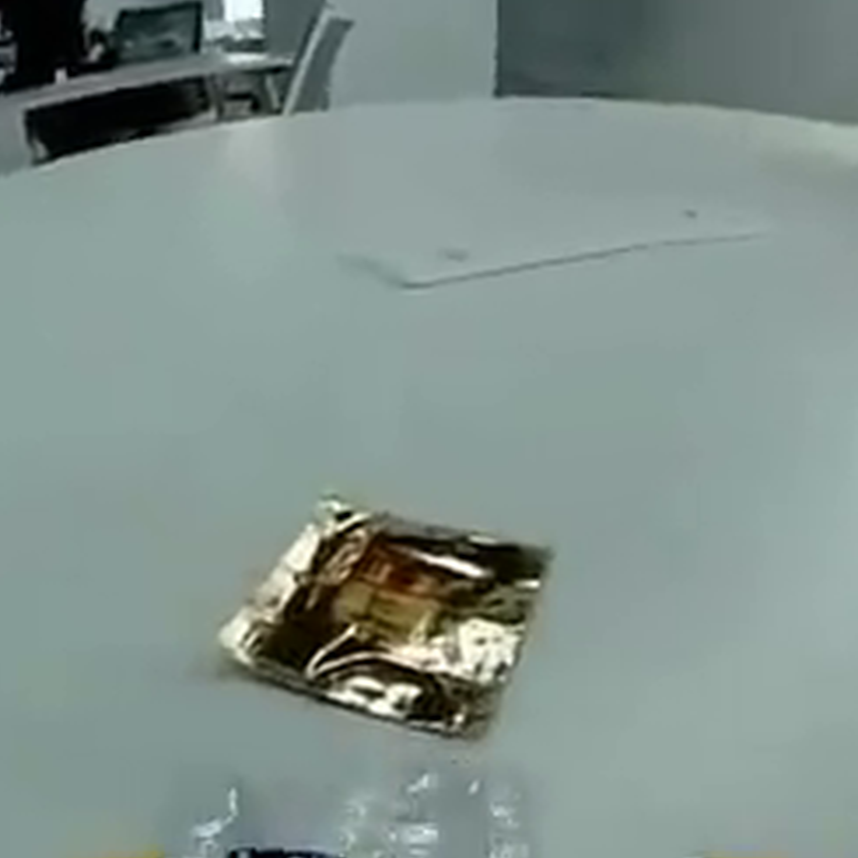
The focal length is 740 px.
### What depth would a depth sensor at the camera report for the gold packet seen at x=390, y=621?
17.3cm

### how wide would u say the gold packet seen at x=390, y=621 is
6.4cm

